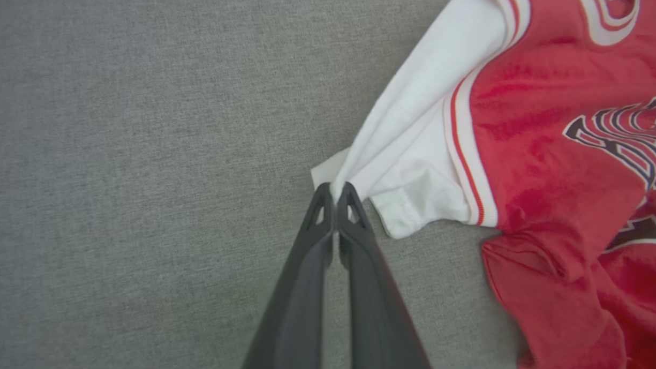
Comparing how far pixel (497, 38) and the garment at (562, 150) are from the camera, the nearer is pixel (497, 38).
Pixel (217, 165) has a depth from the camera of 14.3 cm.
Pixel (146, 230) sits 13.5 cm from the camera.
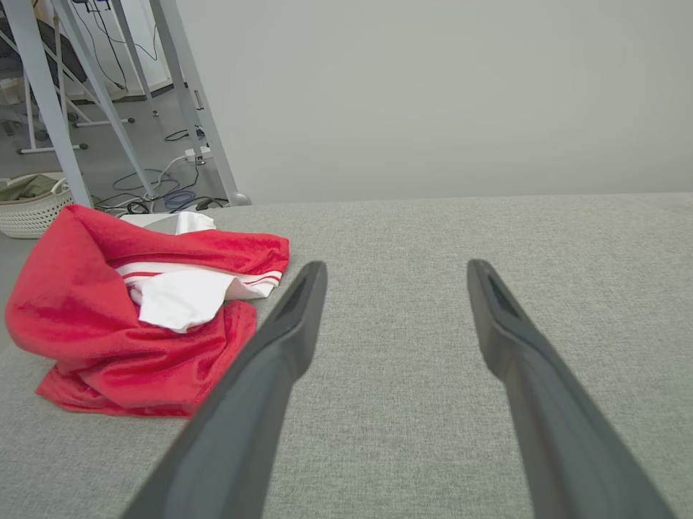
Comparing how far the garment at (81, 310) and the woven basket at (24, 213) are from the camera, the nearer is the garment.
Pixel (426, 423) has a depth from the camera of 22.3 cm.
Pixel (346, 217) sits 43.6 cm from the camera.
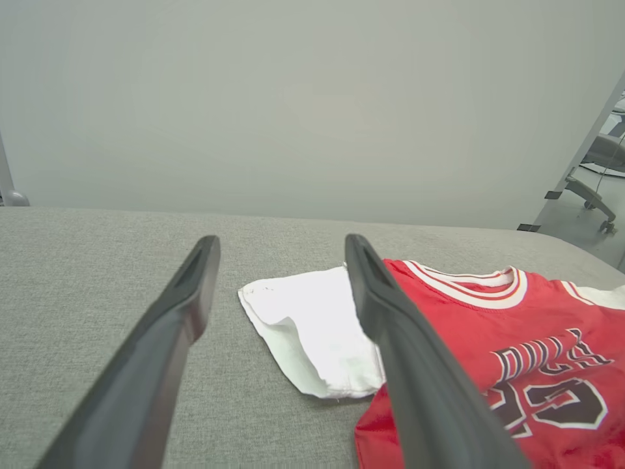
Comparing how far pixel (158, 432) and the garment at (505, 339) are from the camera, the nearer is pixel (158, 432).
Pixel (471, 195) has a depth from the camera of 77.9 cm.
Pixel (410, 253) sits 43.8 cm from the camera.
